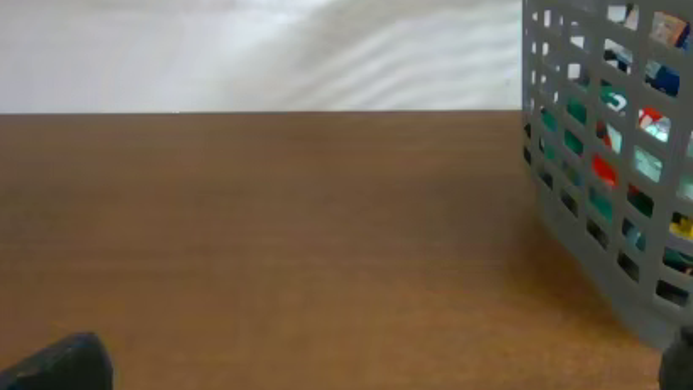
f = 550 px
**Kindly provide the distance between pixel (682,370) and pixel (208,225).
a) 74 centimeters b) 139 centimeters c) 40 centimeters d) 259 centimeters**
c

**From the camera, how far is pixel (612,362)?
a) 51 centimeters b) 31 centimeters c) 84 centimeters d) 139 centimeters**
b

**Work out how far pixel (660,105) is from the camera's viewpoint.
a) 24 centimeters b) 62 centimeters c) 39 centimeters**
a

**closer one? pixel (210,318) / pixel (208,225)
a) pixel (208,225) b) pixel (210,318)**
b

